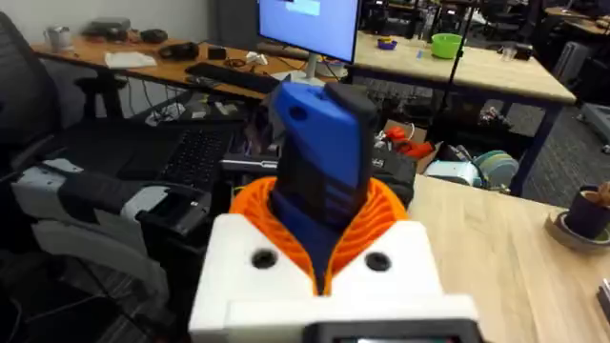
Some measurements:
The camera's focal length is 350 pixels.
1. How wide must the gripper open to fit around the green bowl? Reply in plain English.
0.17 meters, roughly.
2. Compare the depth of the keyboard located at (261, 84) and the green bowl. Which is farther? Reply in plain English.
Farther: the green bowl
